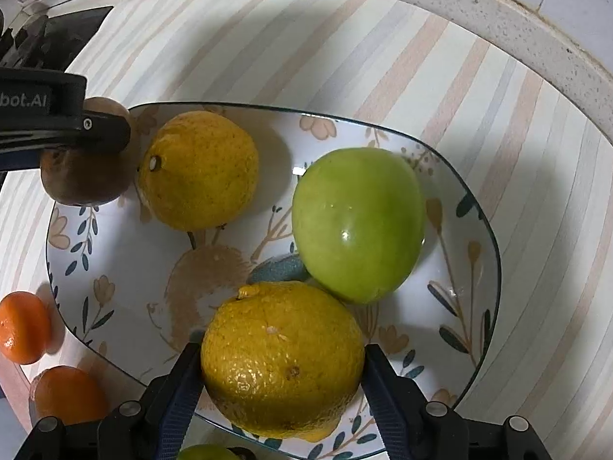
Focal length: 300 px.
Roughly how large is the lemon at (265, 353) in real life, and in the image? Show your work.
Real size ≈ 5.5 cm
Opposite edges: (206, 330), (357, 388)
Size in pixels = √((357 − 206)² + (388 − 330)²) = 162 px
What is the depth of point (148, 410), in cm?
7.2
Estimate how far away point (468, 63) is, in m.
0.14
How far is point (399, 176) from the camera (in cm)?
9.6
